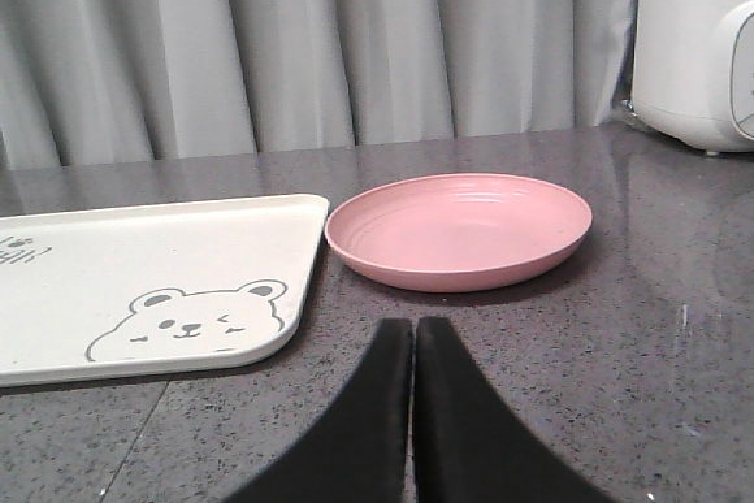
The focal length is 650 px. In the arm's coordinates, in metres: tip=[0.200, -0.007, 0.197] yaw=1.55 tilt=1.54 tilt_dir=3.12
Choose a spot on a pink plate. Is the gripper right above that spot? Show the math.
Pink plate: at (463, 232)
Going straight down, the gripper lands: below the image
Error right in the image ≈ 0.030 m
Error up in the image ≈ 0.363 m
Image right, in the arm's axes = (cos(yaw), sin(yaw)) = (cos(1.55), sin(1.55)) = (0.021, 1.000)
Image up, in the arm's axes = (-sin(yaw), cos(yaw)) = (-1.000, 0.021)
Move = error right × image right + error up × image up = 0.030 × (0.021, 1.000) + 0.363 × (-1.000, 0.021) = (-0.362, 0.038) m
New position = tip + move = (0.200, -0.007) + (-0.362, 0.038) = (-0.162, 0.031) m
Distance to move = √((-0.362)² + 0.038²) = 0.364 m
Lined up (within 0.02 m)? 0.364 ≥ 0.02, so no
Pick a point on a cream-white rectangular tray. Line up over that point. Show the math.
Cream-white rectangular tray: at (180, 286)
Going straight down, the gripper lands: below the image
Error right in the image ≈ -0.174 m
Error up in the image ≈ 0.302 m
Image right, in the arm's axes = (cos(yaw), sin(yaw)) = (cos(1.55), sin(1.55)) = (0.021, 1.000)
Image up, in the arm's axes = (-sin(yaw), cos(yaw)) = (-1.000, 0.021)
Move = error right × image right + error up × image up = -0.174 × (0.021, 1.000) + 0.302 × (-1.000, 0.021) = (-0.306, -0.168) m
New position = tip + move = (0.200, -0.007) + (-0.306, -0.168) = (-0.106, -0.175) m
Distance to move = √((-0.306)² + (-0.168)²) = 0.349 m
Lined up to begin with (within 0.02 m)? 0.349 ≥ 0.02, so no
